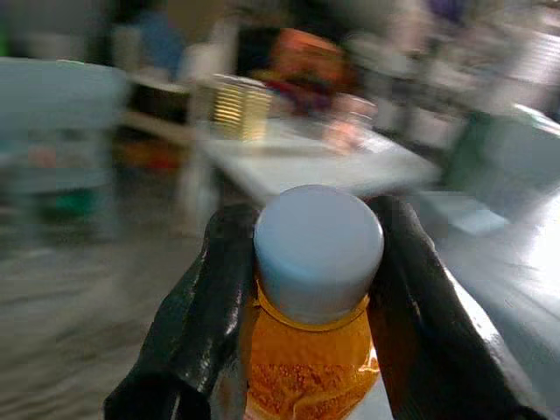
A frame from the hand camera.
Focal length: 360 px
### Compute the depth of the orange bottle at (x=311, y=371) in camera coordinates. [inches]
approximately 3.5 in

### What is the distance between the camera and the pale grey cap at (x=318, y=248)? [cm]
approximately 7.2 cm

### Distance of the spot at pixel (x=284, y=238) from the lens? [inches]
approximately 2.9 in

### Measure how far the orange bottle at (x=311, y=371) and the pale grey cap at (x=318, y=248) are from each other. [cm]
approximately 3.6 cm

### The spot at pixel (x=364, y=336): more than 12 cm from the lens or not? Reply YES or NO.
NO

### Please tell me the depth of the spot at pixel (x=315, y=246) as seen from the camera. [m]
approximately 0.073 m

